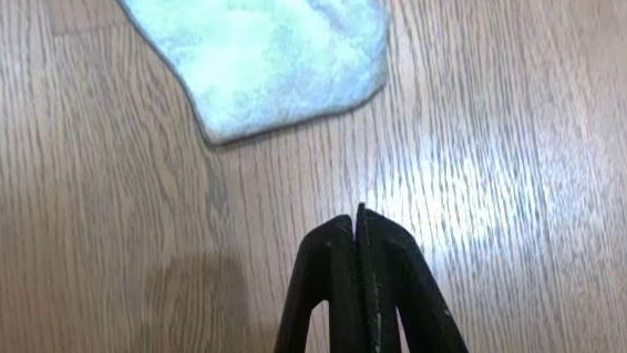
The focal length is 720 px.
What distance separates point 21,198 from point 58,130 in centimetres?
6.5

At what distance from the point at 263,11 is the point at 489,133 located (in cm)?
20.8

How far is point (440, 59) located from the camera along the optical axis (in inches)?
23.59

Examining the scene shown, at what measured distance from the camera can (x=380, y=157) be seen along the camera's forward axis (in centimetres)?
59.2

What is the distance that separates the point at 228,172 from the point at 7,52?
0.21m

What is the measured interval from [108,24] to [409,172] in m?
0.28

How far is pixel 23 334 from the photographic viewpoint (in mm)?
582

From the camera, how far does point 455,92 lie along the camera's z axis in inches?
23.46

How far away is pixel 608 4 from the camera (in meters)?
0.61

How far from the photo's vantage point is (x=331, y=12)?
0.59 m

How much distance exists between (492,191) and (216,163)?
0.746 feet

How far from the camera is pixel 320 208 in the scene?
587 mm

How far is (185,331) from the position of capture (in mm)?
579

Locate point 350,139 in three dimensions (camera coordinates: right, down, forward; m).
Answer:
(0.028, -0.030, 0.593)

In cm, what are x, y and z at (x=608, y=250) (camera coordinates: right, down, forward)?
(23.9, 6.0, 58.0)

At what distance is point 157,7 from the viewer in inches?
23.77

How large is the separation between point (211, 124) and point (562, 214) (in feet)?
0.97

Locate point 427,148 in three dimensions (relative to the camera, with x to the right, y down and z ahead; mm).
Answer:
(91, -22, 592)
